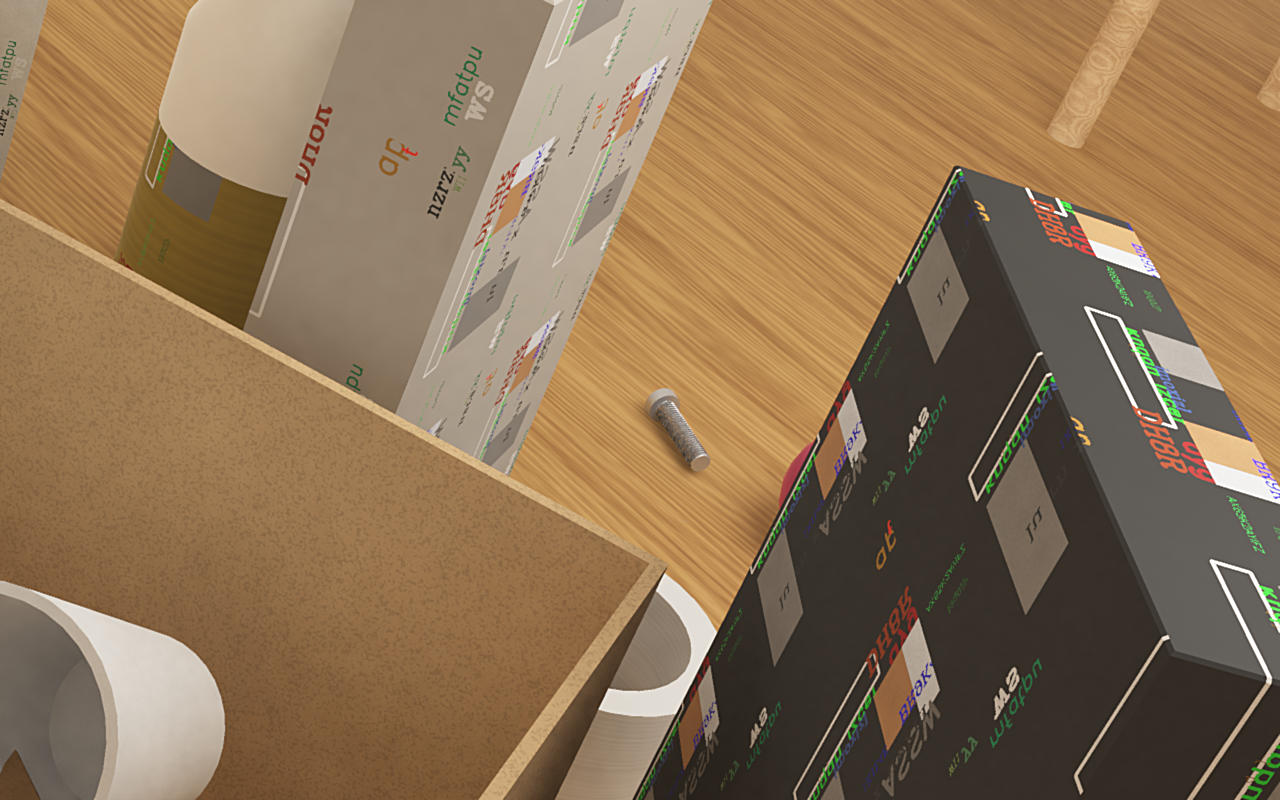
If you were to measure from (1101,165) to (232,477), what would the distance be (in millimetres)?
1058

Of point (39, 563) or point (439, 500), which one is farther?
point (39, 563)

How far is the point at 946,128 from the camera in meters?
1.50

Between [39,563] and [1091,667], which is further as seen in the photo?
[39,563]

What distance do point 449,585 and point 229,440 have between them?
0.248 ft

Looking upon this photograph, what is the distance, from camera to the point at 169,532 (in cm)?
63.7

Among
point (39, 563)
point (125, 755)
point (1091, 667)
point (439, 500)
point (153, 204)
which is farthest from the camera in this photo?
point (153, 204)

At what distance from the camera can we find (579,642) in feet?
1.98

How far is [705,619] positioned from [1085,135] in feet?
2.85

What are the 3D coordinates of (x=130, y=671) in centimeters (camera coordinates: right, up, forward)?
(-12.1, -6.5, 51.6)

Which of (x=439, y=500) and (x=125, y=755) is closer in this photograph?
(x=125, y=755)

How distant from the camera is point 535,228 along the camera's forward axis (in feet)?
2.22

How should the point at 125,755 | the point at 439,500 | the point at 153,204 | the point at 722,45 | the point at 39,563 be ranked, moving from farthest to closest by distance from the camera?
the point at 722,45 > the point at 153,204 > the point at 39,563 > the point at 439,500 > the point at 125,755

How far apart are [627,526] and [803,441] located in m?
0.15

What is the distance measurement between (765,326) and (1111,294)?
0.62 meters

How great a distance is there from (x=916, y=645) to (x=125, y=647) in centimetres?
19.0

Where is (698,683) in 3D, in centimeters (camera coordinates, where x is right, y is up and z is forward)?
(1.7, -8.3, 63.4)

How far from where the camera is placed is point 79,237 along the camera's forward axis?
0.95 m

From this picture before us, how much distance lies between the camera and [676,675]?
0.79m

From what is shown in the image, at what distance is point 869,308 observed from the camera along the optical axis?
47.36 inches

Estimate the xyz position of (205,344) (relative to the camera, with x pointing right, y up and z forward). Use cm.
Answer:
(-12.2, 1.6, 60.8)

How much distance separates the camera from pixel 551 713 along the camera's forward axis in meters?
0.52

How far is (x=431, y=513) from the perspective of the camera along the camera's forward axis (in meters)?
0.60
